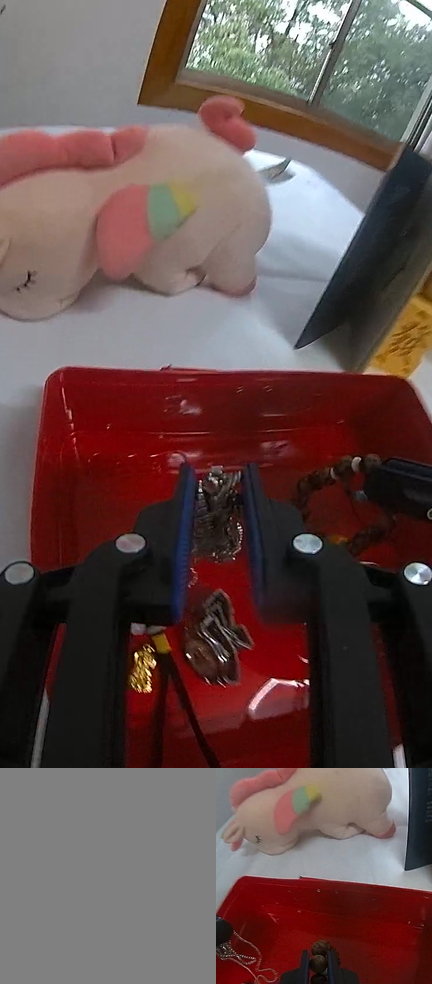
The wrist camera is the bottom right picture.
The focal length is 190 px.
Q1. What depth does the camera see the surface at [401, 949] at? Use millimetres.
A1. Approx. 185 millimetres.

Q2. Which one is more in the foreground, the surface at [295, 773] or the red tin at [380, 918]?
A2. The red tin at [380, 918].

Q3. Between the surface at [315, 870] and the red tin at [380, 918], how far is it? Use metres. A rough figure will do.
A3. Approx. 0.14 metres.

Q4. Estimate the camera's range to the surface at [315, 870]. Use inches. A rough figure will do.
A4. Approx. 12 inches.

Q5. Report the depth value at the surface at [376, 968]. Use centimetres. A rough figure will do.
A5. Approx. 18 centimetres.

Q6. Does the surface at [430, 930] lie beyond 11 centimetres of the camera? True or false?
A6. True.

